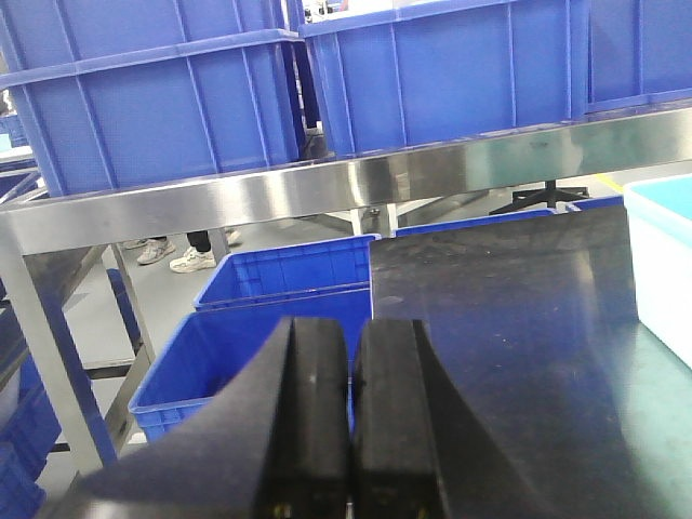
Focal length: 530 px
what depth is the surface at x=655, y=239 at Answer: Estimated at 33.5 cm.
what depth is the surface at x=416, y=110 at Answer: Estimated at 64.8 cm.
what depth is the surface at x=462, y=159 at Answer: Estimated at 60.1 cm.
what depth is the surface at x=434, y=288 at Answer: Estimated at 49.7 cm.
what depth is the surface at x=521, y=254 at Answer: Estimated at 53.8 cm.
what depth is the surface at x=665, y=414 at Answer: Estimated at 30.3 cm.
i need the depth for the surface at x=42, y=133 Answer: That's 64.3 cm.
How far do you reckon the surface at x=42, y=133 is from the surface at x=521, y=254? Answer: I get 56.4 cm.
